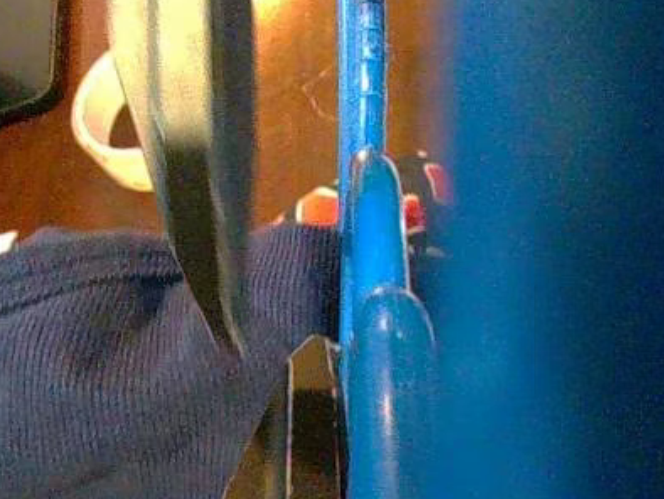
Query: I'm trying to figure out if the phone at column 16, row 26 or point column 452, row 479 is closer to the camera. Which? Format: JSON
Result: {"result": "point column 452, row 479"}
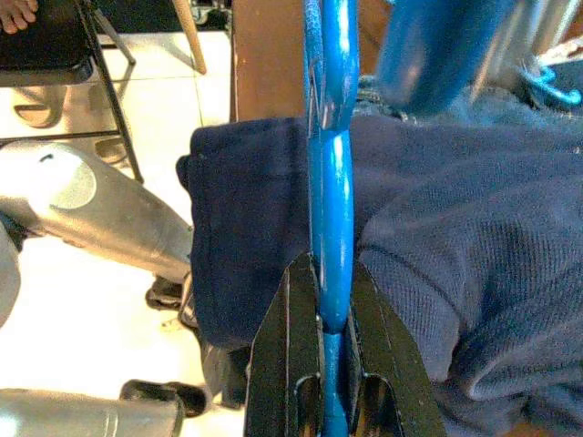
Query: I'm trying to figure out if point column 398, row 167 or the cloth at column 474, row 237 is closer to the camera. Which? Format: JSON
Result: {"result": "cloth at column 474, row 237"}
